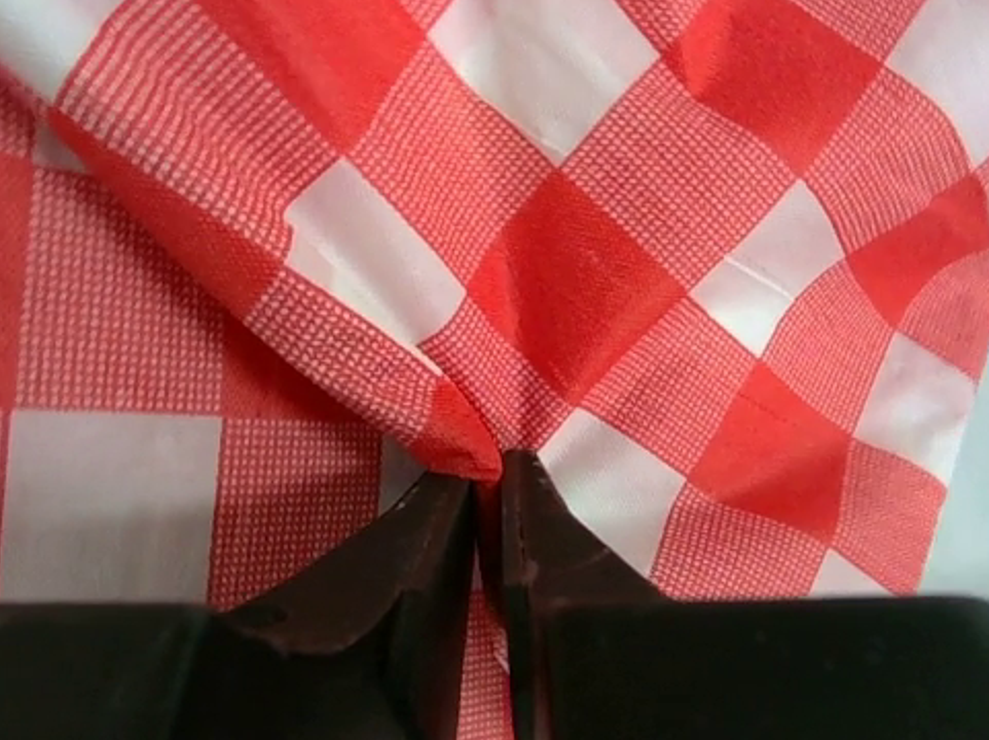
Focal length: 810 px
From the hand's current position, the cloth near (x=295, y=190) is to the left.
The cloth near (x=295, y=190) is at a depth of twelve centimetres.
